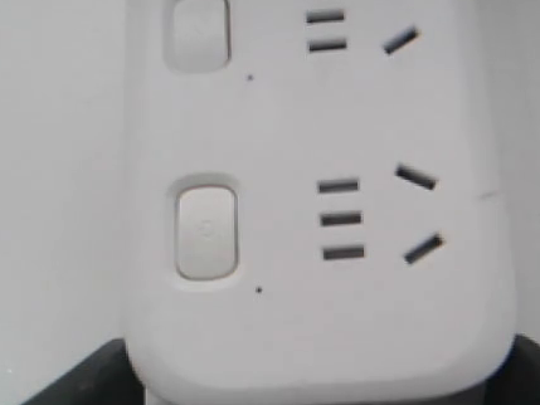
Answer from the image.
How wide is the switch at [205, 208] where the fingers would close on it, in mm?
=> 10
